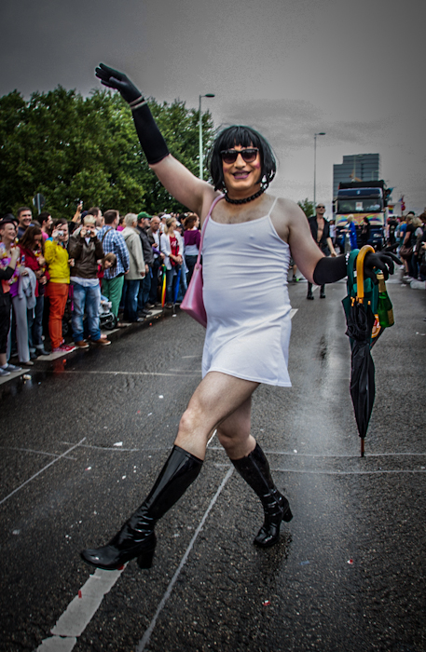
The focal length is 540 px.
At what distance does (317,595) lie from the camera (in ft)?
7.70

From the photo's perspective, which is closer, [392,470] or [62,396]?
[392,470]

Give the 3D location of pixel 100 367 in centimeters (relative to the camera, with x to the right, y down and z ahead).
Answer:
(-141, 52, 677)

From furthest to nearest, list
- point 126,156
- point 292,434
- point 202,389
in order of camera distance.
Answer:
point 126,156
point 292,434
point 202,389

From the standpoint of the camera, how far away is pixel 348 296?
2775mm

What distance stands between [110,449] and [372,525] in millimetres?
1993

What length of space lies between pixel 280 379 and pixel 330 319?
7600 millimetres

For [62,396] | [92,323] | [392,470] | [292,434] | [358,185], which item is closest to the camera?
[392,470]

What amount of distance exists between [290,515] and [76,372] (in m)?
4.24

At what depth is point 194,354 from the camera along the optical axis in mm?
7316

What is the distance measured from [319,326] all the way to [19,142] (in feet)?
99.2

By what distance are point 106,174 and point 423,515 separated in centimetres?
3544

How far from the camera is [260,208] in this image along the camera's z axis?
96.9 inches

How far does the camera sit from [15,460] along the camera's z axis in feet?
12.8

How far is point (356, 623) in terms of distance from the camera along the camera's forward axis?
2180mm

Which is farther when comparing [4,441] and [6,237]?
[6,237]

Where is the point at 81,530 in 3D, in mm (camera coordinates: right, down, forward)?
(-704, 1096, 2906)

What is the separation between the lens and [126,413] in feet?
16.2

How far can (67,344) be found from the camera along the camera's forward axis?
8125 mm

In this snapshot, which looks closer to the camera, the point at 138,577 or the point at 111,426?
the point at 138,577

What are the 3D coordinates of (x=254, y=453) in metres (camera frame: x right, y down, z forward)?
(0.20, 0.63, 2.70)

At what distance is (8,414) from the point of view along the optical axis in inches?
199

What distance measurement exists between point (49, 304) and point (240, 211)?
19.4 feet
